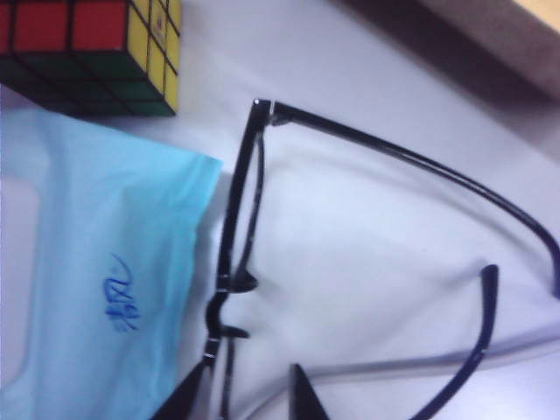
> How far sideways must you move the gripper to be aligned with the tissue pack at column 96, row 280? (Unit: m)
0.056 m left
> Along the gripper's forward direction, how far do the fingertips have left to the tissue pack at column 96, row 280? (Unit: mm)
42 mm
